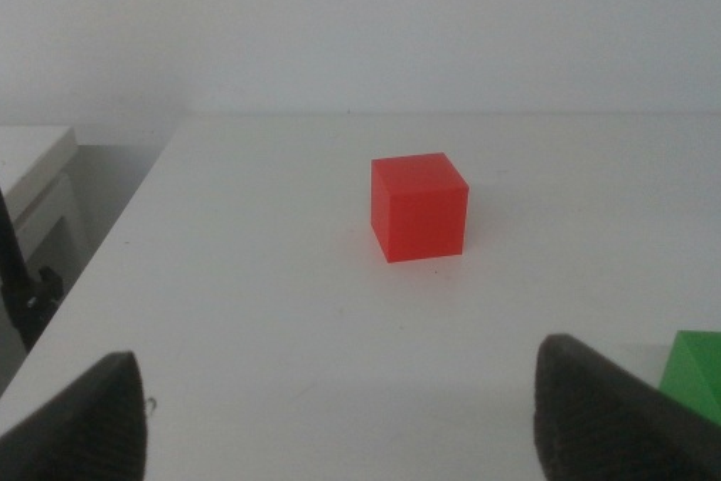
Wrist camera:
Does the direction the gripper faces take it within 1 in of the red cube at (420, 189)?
No.
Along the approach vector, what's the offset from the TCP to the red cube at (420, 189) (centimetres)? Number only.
27.9
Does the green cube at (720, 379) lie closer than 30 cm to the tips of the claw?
Yes.
